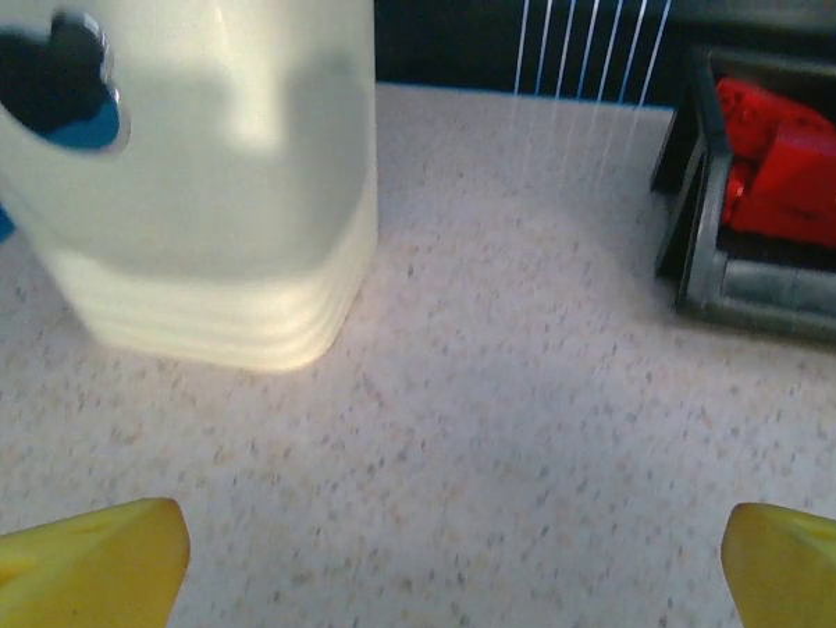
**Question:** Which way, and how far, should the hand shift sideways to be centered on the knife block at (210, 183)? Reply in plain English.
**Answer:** Taken left-right from the claw, the knife block at (210, 183) is located 7.5 cm to the left.

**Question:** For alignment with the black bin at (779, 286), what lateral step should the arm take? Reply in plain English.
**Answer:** The side offset from the fingertips to the black bin at (779, 286) works out to 13.4 cm to the right.

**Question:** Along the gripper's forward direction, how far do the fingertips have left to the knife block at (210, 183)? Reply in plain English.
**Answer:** The fingertips would draw even with the knife block at (210, 183) after a forward move of 10.0 cm.

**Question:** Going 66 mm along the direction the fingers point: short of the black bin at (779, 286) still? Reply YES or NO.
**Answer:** YES

